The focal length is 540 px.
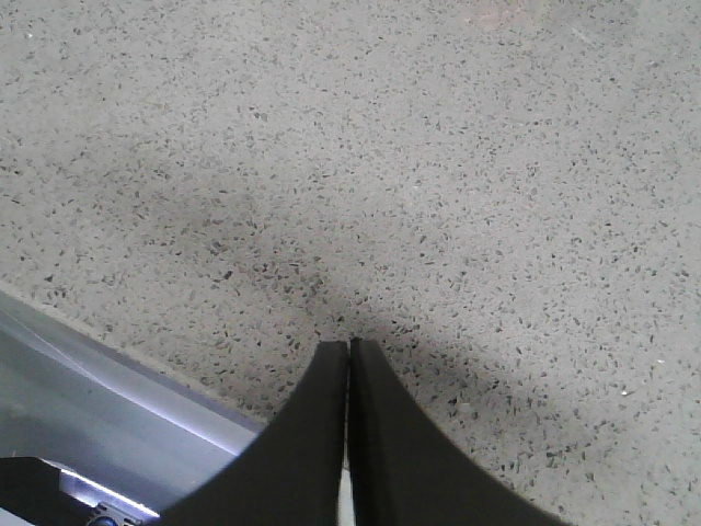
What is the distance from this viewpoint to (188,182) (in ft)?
0.74

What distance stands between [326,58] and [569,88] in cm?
12.1

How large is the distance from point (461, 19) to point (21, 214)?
0.23m

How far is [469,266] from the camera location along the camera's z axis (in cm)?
22.0

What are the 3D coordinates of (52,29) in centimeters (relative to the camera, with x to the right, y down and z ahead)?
(-13.7, -10.3, 25.3)

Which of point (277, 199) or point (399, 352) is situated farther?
point (277, 199)

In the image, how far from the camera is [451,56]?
0.27 meters

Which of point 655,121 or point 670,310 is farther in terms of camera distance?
point 655,121

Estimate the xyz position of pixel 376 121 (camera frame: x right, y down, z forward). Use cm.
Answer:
(1.4, -6.0, 25.0)

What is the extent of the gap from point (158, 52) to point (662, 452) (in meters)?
0.27

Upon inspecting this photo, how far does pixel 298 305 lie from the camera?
0.676ft

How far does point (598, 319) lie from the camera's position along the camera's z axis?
21.6 cm

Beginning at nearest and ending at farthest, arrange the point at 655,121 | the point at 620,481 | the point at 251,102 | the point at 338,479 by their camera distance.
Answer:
the point at 338,479
the point at 620,481
the point at 251,102
the point at 655,121

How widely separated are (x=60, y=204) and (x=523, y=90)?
215 mm

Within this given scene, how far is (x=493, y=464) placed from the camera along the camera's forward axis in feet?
0.62

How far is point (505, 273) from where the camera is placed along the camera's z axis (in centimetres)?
22.1

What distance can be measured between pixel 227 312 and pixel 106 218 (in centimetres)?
6.3

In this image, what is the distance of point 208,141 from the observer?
235mm

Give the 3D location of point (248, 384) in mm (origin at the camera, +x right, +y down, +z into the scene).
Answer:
(-35, 47, 192)

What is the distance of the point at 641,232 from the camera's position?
0.776ft

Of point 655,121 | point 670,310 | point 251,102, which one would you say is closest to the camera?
point 670,310

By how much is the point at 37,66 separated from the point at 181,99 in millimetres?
65

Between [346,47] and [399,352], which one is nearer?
[399,352]
